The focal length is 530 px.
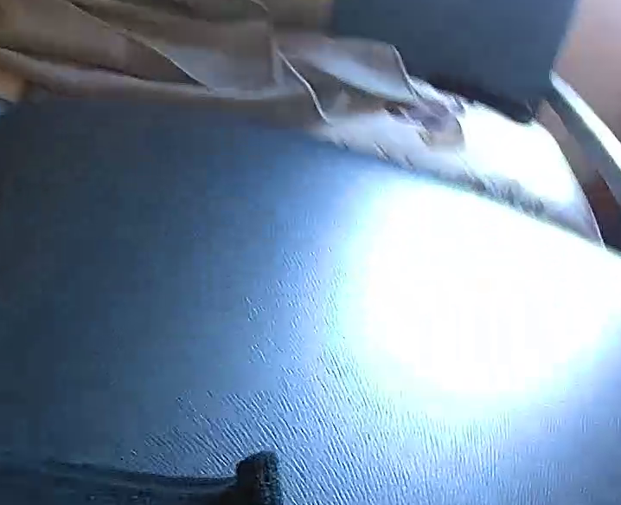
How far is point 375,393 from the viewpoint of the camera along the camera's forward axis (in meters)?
0.20

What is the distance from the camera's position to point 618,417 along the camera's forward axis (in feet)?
0.73

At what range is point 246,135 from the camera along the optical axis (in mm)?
320

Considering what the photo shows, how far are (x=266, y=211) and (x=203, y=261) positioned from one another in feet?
0.16

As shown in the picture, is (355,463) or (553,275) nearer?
(355,463)

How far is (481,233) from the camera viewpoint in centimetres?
30.3

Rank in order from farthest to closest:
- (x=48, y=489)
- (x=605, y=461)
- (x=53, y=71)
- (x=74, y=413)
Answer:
1. (x=53, y=71)
2. (x=605, y=461)
3. (x=74, y=413)
4. (x=48, y=489)

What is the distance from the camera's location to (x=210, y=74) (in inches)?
22.16

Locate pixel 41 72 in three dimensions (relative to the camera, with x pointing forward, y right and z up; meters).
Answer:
(0.556, -0.302, 0.235)

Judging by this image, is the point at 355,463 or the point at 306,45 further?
the point at 306,45

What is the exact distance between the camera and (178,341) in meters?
0.19

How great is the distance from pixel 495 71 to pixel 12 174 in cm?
77.4

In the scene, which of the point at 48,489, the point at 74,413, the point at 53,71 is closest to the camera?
the point at 48,489

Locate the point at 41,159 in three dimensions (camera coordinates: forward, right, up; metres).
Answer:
(0.264, -0.142, 0.059)

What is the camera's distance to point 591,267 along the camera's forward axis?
1.047 feet

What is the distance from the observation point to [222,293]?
215 millimetres

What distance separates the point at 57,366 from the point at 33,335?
0.062 ft

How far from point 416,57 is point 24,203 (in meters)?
0.70

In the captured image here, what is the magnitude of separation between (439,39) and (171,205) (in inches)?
27.08

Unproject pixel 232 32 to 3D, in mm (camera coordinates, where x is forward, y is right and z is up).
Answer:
(648, -91, 292)

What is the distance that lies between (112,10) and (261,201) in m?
0.51

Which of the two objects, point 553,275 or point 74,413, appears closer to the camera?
point 74,413

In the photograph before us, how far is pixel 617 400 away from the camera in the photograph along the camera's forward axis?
0.764 feet
